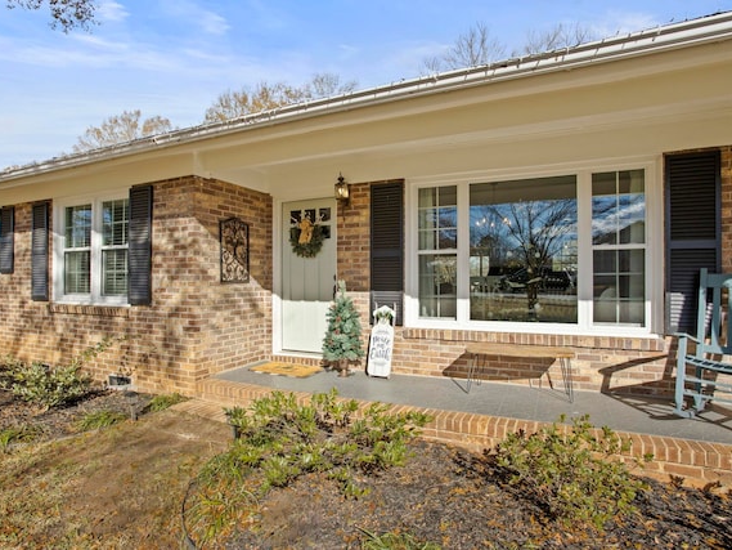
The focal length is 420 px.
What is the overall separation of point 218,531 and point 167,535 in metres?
0.32

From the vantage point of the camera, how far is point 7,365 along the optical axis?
616 cm

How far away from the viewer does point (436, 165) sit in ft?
15.8

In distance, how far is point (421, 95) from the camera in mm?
3330

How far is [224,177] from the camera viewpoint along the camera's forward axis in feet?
16.8

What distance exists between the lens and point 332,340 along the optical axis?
508cm

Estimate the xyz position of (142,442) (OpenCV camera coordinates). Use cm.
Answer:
(-196, 147, 371)

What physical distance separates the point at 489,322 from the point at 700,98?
2713 mm

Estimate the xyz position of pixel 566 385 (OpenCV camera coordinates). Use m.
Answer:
(2.05, 1.13, 4.35)

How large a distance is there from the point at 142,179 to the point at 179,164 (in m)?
0.71

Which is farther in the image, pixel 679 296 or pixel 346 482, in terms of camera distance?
pixel 679 296

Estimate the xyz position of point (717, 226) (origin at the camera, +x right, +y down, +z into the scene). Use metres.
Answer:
(3.13, -0.44, 3.79)

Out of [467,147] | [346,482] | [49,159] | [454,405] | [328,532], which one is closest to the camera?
[328,532]

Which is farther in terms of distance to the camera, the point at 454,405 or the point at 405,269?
the point at 405,269

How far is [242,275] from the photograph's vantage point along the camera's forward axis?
17.8ft

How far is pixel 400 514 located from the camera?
2.46 meters

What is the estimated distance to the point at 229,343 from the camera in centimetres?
526

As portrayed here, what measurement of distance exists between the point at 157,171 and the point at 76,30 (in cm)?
156

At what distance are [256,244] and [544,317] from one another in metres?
3.68

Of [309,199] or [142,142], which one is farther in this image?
[309,199]

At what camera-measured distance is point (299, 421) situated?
10.4 feet

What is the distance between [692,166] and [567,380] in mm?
2303

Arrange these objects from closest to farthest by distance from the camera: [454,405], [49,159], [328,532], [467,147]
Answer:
[328,532] < [454,405] < [467,147] < [49,159]
